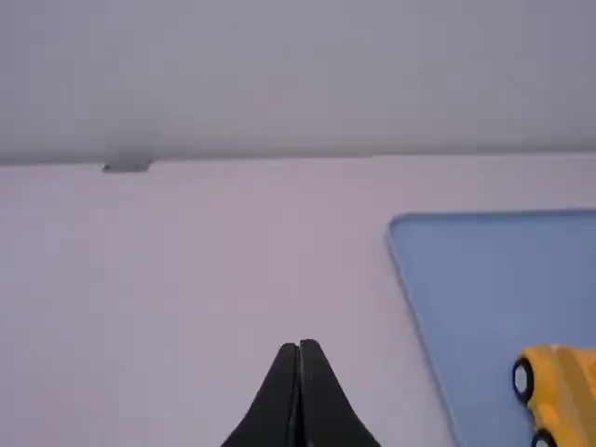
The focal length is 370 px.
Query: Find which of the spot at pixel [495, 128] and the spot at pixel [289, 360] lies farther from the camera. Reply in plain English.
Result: Of the spot at pixel [495, 128] and the spot at pixel [289, 360], the camera is farther from the spot at pixel [495, 128].
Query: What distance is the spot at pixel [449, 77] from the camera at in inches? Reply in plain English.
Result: The depth of the spot at pixel [449, 77] is 20.5 inches.
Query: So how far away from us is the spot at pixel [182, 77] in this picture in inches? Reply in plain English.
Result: Looking through the camera, the spot at pixel [182, 77] is about 20.1 inches away.
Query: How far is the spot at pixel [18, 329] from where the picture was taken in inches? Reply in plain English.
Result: The spot at pixel [18, 329] lies at roughly 12.0 inches from the camera.
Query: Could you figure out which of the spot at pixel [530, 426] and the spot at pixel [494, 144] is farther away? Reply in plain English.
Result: Of the spot at pixel [530, 426] and the spot at pixel [494, 144], the one farther from the camera is the spot at pixel [494, 144].
